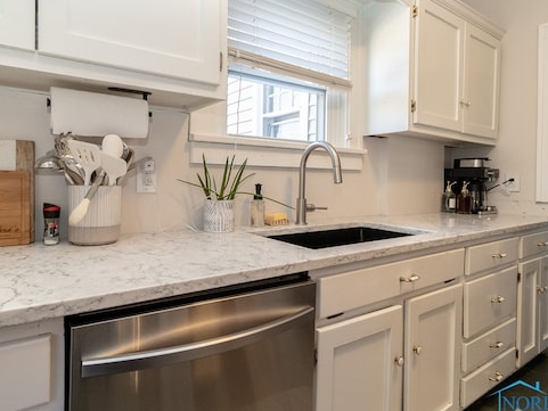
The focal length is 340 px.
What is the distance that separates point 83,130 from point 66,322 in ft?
2.09

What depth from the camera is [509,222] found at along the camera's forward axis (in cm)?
197

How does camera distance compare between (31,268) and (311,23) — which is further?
(311,23)

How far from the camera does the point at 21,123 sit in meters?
1.05

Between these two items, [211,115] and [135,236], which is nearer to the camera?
[135,236]

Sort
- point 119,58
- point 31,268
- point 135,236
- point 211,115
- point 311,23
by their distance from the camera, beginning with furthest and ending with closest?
point 311,23
point 211,115
point 135,236
point 119,58
point 31,268

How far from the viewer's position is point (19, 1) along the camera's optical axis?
2.56 ft

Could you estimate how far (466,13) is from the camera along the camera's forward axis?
2138mm

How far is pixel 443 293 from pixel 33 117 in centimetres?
164

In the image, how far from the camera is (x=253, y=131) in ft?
5.63

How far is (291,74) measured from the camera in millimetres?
1734

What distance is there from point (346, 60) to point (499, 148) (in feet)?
4.43

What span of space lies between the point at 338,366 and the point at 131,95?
112 centimetres

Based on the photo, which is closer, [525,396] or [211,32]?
[211,32]

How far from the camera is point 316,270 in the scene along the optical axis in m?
1.01

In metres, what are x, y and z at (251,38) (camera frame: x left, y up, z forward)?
(0.11, 0.80, 1.60)

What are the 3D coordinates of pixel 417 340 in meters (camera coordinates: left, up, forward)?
(-0.54, -0.51, 1.35)

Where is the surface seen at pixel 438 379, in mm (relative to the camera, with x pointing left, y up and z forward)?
(-660, -703, 1464)

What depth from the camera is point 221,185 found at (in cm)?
150

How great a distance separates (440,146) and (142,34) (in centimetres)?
224

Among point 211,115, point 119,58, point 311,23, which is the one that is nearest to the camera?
point 119,58

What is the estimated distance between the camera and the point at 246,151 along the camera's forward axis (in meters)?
1.57

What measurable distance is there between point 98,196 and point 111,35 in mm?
468
